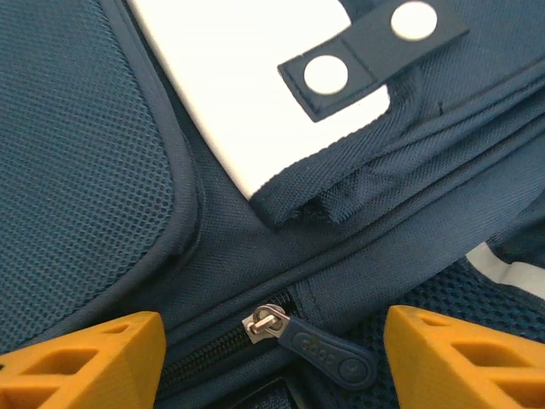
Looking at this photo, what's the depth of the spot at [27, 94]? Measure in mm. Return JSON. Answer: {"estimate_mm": 105}
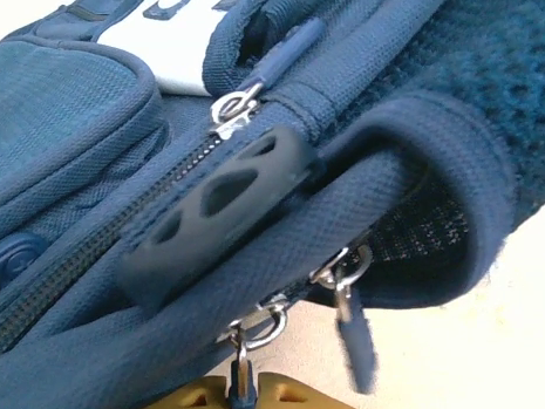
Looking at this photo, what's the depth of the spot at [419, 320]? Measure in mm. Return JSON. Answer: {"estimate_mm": 194}
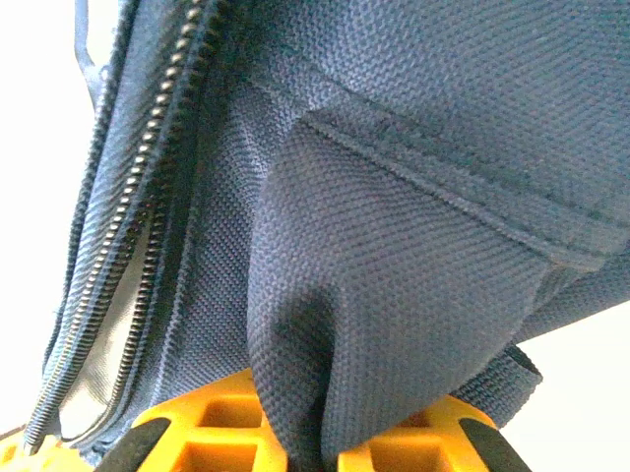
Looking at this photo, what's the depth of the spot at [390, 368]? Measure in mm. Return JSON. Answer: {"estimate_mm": 57}
